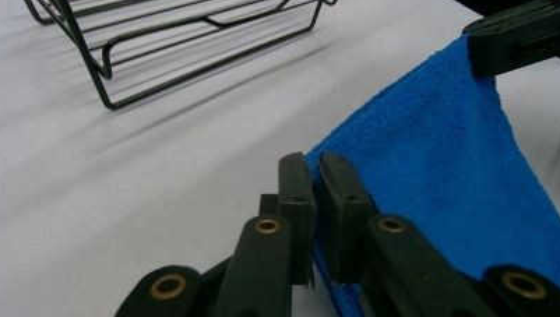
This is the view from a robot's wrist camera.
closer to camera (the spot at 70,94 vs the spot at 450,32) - the spot at 70,94
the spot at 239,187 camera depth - 17.9 cm
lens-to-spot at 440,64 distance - 14.5 cm
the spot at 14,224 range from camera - 14.4 cm
